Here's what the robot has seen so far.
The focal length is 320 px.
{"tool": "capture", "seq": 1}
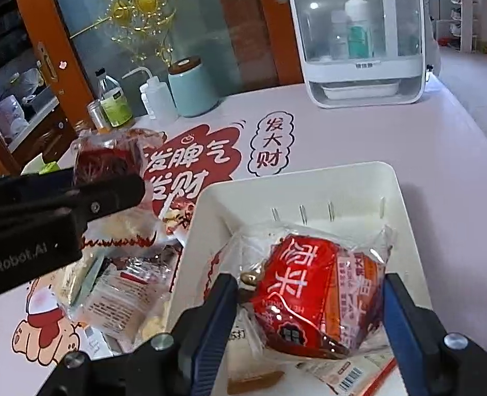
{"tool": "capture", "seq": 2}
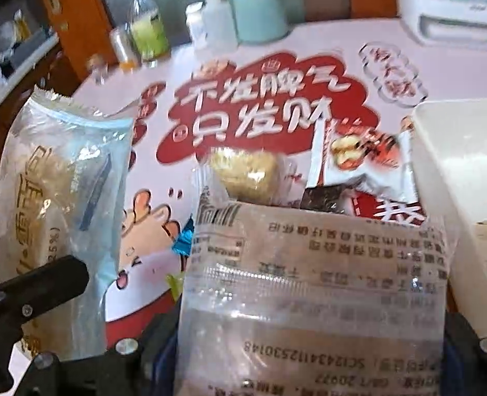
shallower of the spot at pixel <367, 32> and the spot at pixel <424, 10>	spot at pixel <424, 10>
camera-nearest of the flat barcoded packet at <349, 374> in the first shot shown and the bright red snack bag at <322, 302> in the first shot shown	bright red snack bag
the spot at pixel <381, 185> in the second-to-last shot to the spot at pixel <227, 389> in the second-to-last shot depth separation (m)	0.066
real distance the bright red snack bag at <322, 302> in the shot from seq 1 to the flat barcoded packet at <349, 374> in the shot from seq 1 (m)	0.215
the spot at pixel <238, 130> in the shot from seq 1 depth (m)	0.666
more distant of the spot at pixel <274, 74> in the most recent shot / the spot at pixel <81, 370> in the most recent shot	spot at pixel <274, 74> in the most recent shot
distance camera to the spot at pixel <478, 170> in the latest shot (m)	0.292
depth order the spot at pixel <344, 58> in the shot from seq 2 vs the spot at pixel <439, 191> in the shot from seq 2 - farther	spot at pixel <344, 58> in the shot from seq 2
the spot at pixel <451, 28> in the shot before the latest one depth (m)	2.249
